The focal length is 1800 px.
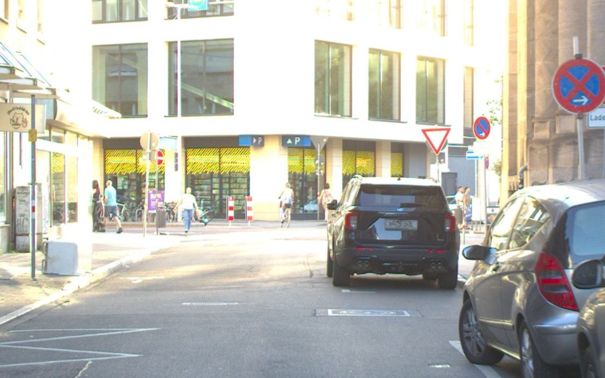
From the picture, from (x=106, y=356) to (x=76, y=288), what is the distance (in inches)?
449

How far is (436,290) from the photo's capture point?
2704 centimetres

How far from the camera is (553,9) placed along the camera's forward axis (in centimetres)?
3742

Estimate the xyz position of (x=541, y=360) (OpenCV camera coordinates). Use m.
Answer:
(1.80, 1.28, 13.60)

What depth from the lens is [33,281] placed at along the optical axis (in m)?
28.3

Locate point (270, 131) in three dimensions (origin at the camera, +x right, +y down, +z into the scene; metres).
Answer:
(-1.42, -2.50, 79.75)

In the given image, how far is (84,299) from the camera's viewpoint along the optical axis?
25.4 metres

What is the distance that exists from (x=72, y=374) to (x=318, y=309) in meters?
8.04

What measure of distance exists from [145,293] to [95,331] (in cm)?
733

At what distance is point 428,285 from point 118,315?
25.4ft

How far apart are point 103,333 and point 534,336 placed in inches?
265

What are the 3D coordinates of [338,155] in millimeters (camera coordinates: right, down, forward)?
(1571, -1472, 79836)

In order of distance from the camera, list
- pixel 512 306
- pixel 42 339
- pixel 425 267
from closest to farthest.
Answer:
pixel 512 306 → pixel 42 339 → pixel 425 267

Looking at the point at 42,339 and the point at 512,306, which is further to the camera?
the point at 42,339

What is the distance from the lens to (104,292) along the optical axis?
26.8 meters

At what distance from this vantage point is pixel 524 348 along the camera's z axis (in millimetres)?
14551

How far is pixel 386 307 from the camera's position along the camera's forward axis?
23295 millimetres

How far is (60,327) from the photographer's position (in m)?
20.1

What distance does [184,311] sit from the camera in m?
22.7

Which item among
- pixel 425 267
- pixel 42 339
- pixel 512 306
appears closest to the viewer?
pixel 512 306

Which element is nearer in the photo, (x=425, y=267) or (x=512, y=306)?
(x=512, y=306)

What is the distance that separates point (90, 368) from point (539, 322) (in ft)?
13.6
